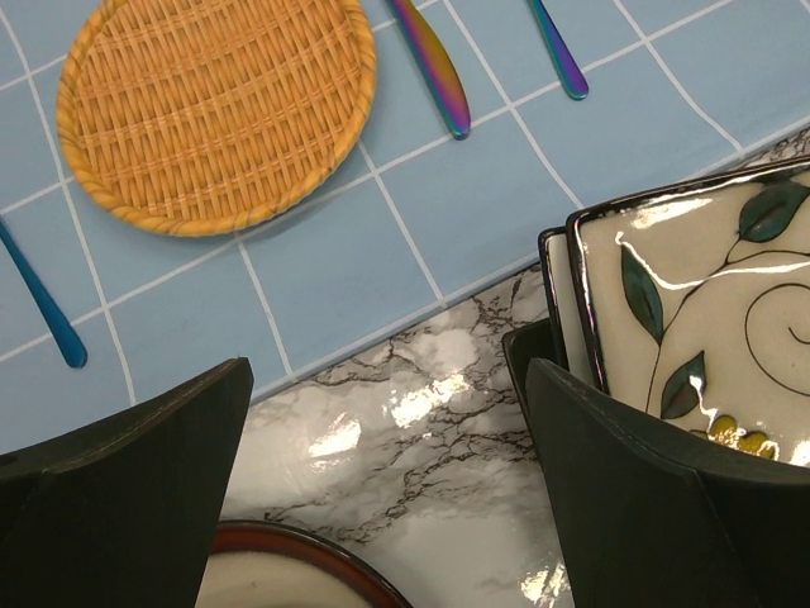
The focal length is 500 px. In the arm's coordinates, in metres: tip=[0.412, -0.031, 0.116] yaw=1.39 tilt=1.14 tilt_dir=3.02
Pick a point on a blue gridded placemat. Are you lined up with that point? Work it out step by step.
Blue gridded placemat: pixel (425, 218)
Where the gripper would land if it went straight down: (419, 399)
Gap right in the picture ≈ 0.004 m
Gap up in the picture ≈ 0.092 m
Picture right, in the arm's axes = (cos(yaw), sin(yaw)) = (cos(1.39), sin(1.39)) = (0.180, 0.984)
Picture up, in the arm's axes = (-sin(yaw), cos(yaw)) = (-0.984, 0.180)
Move = gap right · picture right + gap up · picture up = 0.004 · (0.180, 0.984) + 0.092 · (-0.984, 0.180) = (-0.090, 0.020) m
New position = tip + move = (0.412, -0.031) + (-0.090, 0.020) = (0.322, -0.011) m
Length of the move = √((-0.090)² + 0.020²) = 0.092 m
Lined up (within 0.02 m)? 0.092 ≥ 0.02, so no
